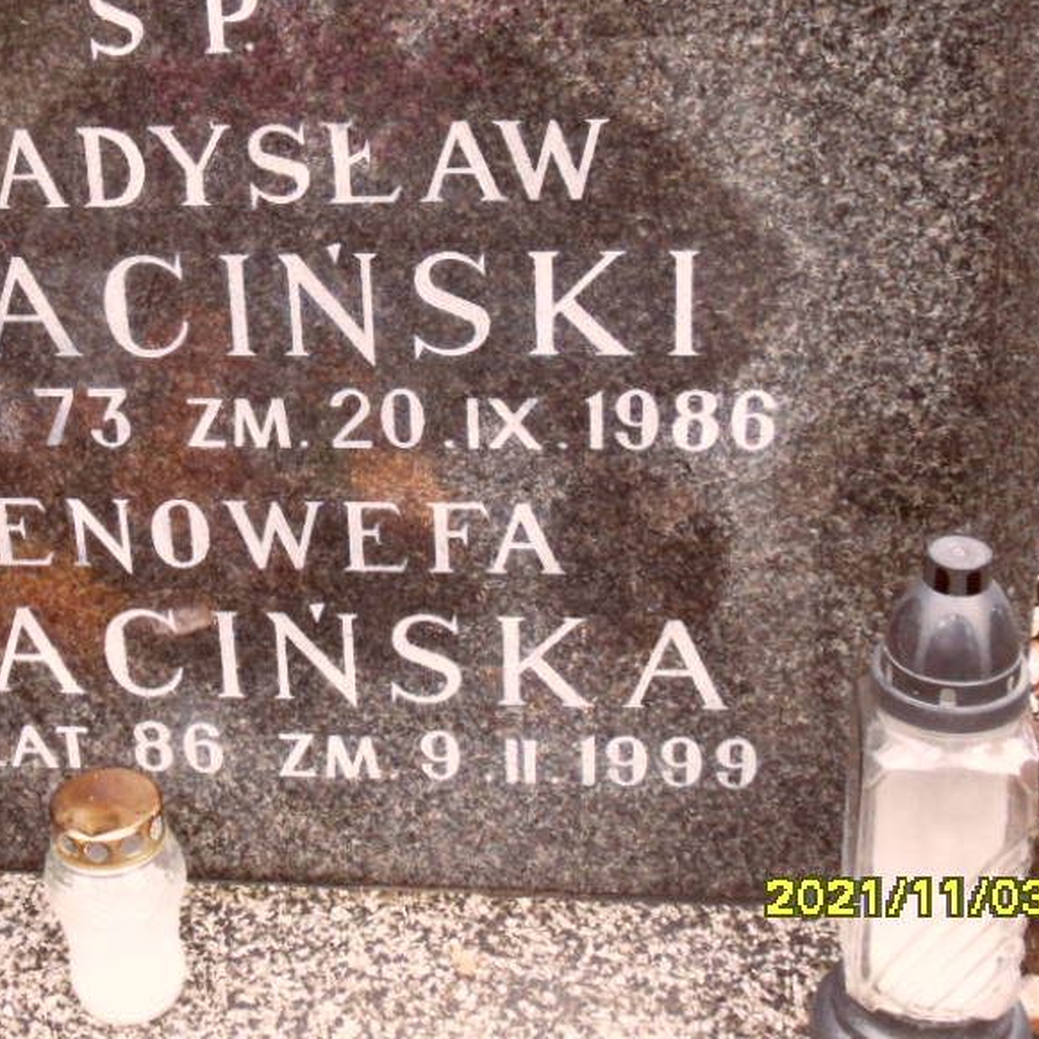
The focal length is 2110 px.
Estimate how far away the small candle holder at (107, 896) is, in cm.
107.6
